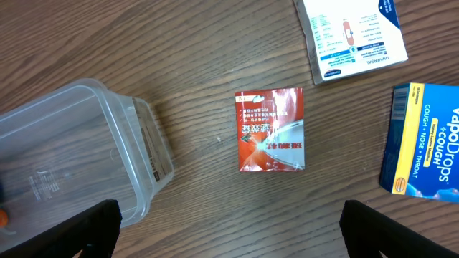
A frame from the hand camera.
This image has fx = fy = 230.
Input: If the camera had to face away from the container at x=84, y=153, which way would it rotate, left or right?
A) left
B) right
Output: B) right
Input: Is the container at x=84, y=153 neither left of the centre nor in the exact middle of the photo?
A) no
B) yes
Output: A) no
